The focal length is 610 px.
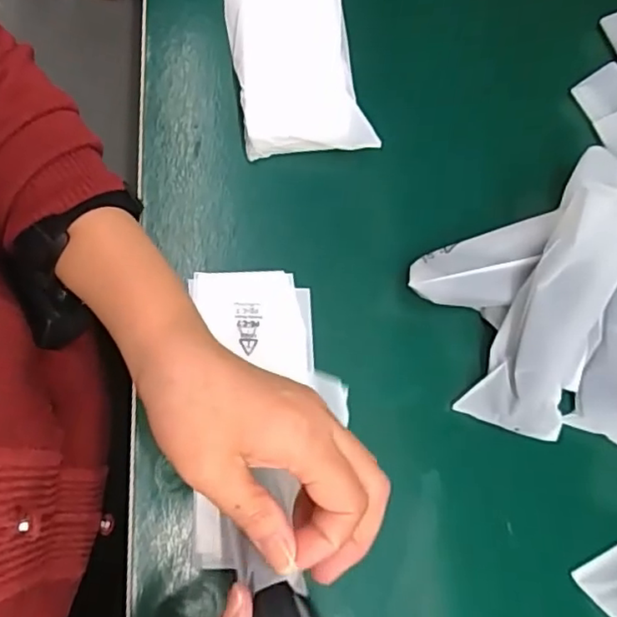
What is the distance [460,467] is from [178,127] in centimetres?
28.1

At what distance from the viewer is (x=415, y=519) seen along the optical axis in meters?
0.382

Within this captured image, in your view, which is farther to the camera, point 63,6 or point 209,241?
point 63,6

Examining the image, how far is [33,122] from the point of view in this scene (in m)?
0.288

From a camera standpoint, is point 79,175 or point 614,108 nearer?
point 79,175

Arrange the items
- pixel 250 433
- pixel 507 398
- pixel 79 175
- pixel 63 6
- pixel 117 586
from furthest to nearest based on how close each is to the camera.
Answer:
pixel 63 6 → pixel 117 586 → pixel 507 398 → pixel 79 175 → pixel 250 433

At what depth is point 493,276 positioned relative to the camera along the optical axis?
38.3 cm

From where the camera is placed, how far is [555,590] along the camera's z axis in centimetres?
39.3

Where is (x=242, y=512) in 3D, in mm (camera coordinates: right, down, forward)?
(-31, 85, 271)

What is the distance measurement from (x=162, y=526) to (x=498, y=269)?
9.61 inches

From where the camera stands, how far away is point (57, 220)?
0.293 m

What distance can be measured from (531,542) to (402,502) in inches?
3.03

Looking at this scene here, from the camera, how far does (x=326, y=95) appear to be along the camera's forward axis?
1.316 ft

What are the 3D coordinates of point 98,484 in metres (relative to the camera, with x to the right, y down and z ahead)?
(-0.128, 0.104, 0.363)

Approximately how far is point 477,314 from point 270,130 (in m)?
0.180

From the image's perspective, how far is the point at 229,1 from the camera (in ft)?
1.394

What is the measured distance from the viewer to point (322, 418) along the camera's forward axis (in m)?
0.281

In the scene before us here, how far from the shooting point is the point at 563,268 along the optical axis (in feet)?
1.160

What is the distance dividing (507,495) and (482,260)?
0.138 m

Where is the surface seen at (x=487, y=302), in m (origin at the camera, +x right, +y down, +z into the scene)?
(0.105, -0.006, 0.396)

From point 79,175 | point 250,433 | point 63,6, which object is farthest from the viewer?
point 63,6

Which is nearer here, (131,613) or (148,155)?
(131,613)
